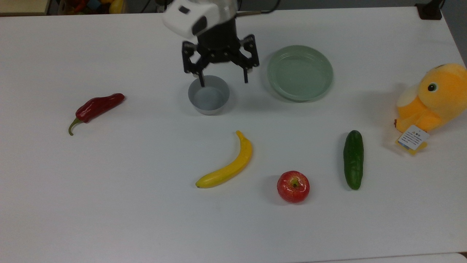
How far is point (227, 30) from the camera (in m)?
0.563
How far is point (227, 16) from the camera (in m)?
0.536
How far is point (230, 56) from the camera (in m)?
0.621
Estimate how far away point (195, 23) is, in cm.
50.7
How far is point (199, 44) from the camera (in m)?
0.610
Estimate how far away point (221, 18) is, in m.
0.532
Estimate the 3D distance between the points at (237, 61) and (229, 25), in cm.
8.8
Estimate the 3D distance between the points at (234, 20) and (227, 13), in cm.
3.7
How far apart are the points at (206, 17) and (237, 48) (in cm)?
11.6
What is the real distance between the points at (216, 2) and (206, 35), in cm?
7.1
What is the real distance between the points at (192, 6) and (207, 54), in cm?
12.2
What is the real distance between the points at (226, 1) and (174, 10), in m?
0.084
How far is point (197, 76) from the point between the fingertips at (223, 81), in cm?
5.7
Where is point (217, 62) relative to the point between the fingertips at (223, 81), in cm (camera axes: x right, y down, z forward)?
-1.1, -2.9, -5.3
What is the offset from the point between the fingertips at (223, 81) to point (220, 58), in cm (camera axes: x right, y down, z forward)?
-0.3, -3.5, -6.3
